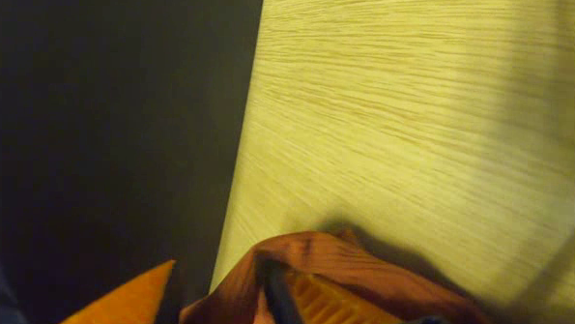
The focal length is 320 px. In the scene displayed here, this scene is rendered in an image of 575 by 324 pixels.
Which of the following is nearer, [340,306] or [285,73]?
[340,306]

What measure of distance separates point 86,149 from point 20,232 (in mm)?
93

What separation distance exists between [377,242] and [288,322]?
6.4 centimetres

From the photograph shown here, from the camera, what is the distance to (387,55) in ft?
0.440

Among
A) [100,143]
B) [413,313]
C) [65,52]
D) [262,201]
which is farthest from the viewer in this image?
[262,201]

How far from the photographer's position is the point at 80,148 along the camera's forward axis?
17.5 cm

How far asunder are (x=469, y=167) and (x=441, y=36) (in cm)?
6.0

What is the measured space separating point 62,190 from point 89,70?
3.84 inches

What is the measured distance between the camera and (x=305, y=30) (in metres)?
0.184

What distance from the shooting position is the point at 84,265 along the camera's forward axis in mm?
204

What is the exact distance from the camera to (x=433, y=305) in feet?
0.318

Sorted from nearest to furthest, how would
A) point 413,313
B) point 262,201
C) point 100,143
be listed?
1. point 413,313
2. point 100,143
3. point 262,201

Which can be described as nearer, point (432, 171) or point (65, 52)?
point (432, 171)

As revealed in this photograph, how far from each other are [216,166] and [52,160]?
13.8cm

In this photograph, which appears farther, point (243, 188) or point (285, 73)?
point (243, 188)

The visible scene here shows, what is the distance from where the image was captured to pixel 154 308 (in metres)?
0.097

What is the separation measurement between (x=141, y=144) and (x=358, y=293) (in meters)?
0.179

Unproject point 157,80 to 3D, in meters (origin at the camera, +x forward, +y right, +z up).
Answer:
(0.197, -0.091, 0.064)

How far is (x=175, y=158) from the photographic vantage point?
0.757ft

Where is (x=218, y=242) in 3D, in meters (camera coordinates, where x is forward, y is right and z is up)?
(0.301, -0.066, -0.094)

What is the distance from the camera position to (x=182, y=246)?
26.9 cm

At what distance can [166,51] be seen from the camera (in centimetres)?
19.4

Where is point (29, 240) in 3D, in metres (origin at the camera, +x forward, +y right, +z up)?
(0.165, -0.184, -0.075)
